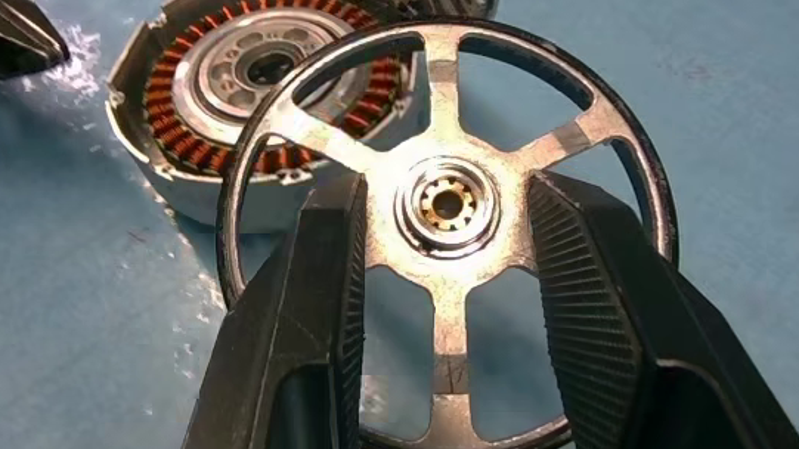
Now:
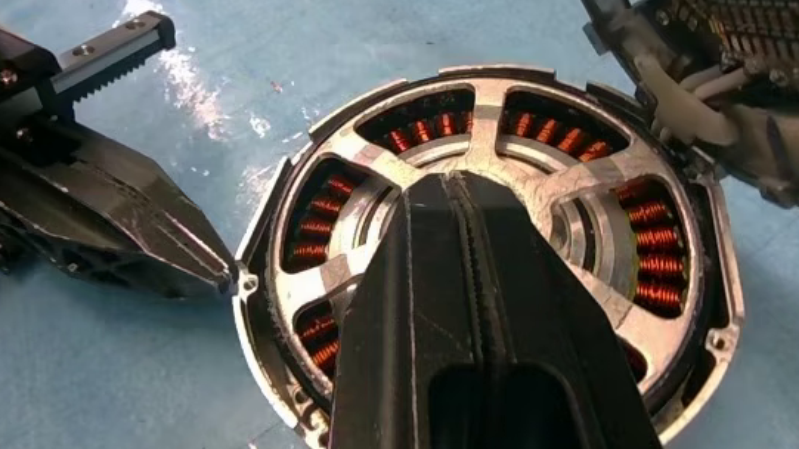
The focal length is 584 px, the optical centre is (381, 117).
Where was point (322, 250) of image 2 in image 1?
[169, 81]
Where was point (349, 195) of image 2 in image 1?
[189, 47]
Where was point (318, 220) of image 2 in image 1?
[167, 63]
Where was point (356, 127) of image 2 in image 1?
[197, 4]
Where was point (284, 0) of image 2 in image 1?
out of view
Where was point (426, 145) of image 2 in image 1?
[245, 16]
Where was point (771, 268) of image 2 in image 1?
[473, 95]
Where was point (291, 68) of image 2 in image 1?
out of view
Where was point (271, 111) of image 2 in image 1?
[133, 11]
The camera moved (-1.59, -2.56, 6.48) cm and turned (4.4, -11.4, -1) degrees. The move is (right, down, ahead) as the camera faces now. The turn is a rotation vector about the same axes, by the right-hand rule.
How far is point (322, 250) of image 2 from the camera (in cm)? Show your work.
In image 1: (169, 81)
Lens distortion: small
Corrected for the turn = (169, 81) rotated by (-4.4, 11.4, 1) degrees = (294, 124)
Disparity in y = 124 - 250 = -126 px
Pixels from centre = 124 - 117 = 7 px
Depth = (focal length * move down - pixels from centre * move ahead) / disparity = (584 * (-2.56) - 7 * 6.48) / (-126) = (-1495.04 - 45.36) / (-126) = -1540.4 / (-126) = 12.2 cm
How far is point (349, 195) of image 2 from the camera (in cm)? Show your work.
In image 1: (189, 47)
Lens distortion: small
Corrected for the turn = (189, 47) rotated by (-4.4, 11.4, 1) degrees = (313, 92)
Disparity in y = 92 - 195 = -103 px
Pixels from centre = 92 - 117 = -25 px
Depth = (focal length * move down - pixels from centre * move ahead) / disparity = (584 * (-2.56) - (-25) * 6.48) / (-103) = (-1495.04 - (-162)) / (-103) = -1333.04 / (-103) = 12.9 cm
